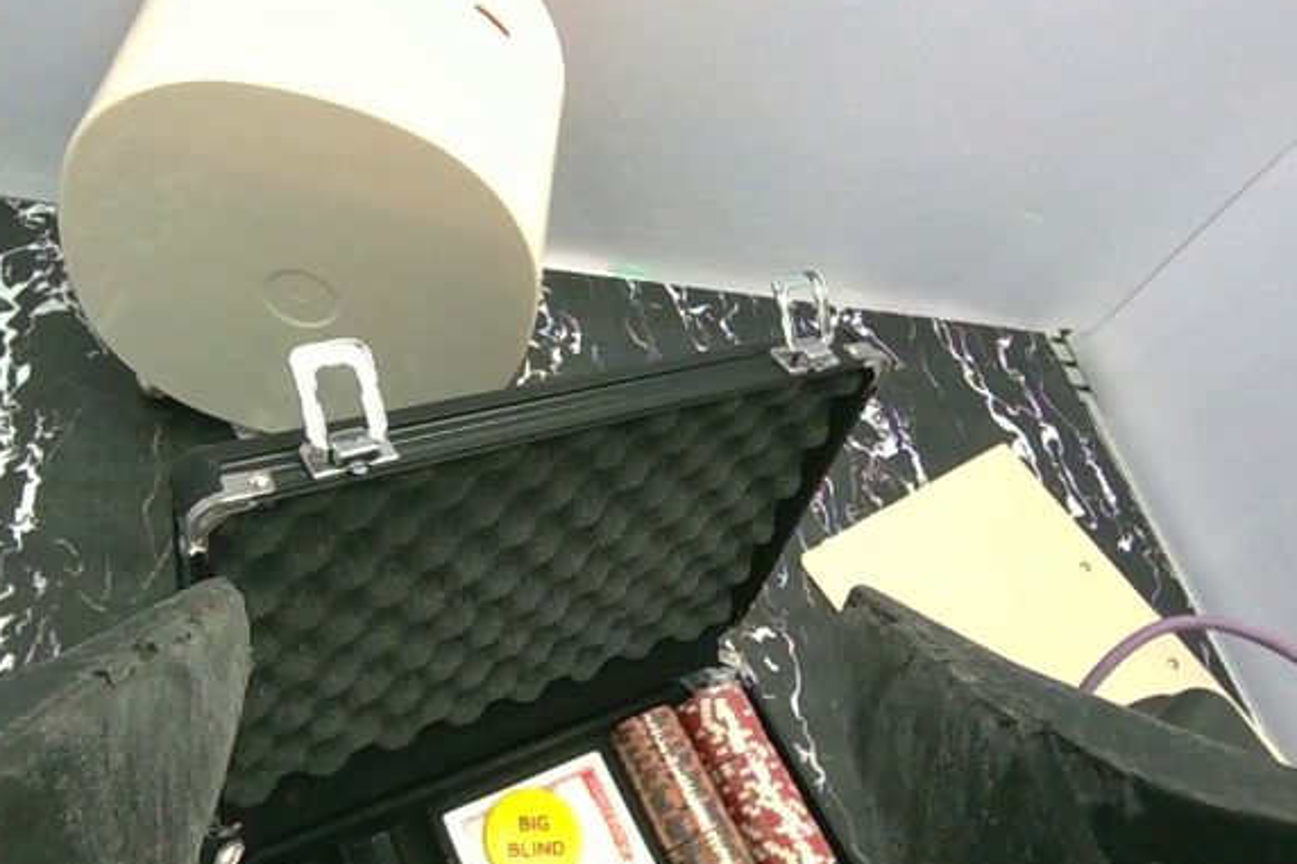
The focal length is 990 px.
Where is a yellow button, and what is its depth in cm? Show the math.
Pixel: (533, 837)
Edge pixels: (486, 840), (579, 840)
Apparent size = 579 - 486 = 93 px
True size ≈ 4.6 cm
Depth = focal length × true size / apparent size = 990 × 4.6 / 93 = 49.0 cm
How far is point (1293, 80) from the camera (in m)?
0.713
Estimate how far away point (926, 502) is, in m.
0.716
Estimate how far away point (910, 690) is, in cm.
11.8
